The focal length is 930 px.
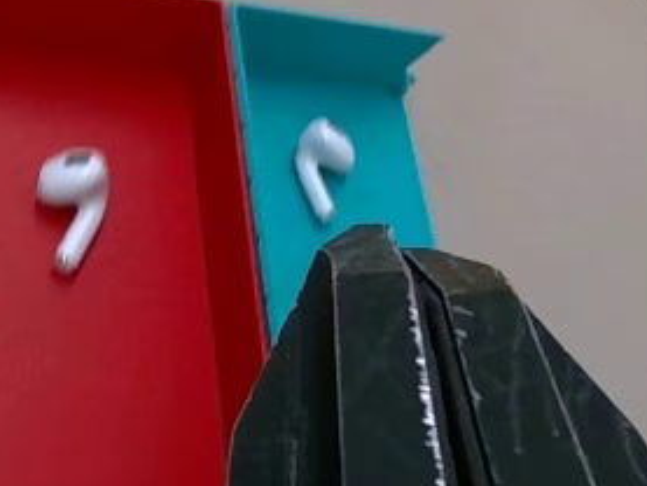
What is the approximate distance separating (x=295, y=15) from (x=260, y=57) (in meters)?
0.019

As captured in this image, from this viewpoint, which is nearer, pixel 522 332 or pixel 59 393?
pixel 522 332

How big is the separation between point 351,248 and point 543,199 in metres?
0.245

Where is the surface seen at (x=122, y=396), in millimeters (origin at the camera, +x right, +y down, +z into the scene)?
(-48, 36, 223)

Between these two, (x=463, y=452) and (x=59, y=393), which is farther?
(x=59, y=393)

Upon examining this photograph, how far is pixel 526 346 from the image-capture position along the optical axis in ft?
0.232

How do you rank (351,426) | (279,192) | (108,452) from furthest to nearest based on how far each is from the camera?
1. (279,192)
2. (108,452)
3. (351,426)

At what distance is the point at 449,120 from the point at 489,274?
0.791 feet

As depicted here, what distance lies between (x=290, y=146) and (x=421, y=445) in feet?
0.719

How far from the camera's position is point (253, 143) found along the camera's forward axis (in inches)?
10.68

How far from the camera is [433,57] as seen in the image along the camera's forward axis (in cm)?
32.3

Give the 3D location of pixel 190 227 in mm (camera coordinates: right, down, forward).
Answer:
(-36, -4, 251)

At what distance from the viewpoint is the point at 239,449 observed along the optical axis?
2.61 inches

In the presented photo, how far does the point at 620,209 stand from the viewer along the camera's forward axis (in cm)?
32.9

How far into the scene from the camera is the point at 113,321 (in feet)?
0.755

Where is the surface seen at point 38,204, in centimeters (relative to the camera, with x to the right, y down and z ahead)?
(-7.2, -1.0, 23.5)

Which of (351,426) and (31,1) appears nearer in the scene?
(351,426)

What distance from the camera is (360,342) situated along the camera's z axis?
0.229 feet

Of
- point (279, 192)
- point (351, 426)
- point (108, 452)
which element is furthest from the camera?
point (279, 192)

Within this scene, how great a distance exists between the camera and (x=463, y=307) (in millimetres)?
74

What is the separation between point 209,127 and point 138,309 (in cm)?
5.5

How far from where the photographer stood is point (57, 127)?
0.809ft

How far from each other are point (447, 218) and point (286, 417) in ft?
0.757
